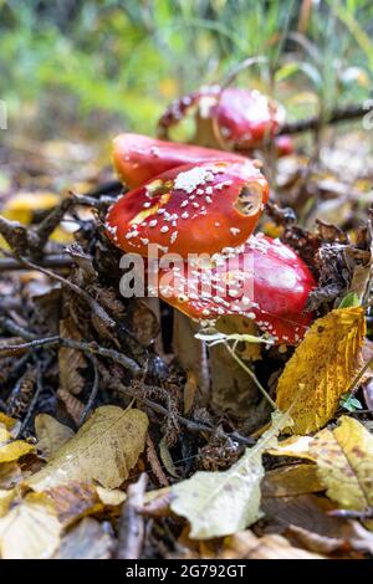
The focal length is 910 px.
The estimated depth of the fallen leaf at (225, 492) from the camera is 0.429 metres.
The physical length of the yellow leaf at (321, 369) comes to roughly 0.075 metres.
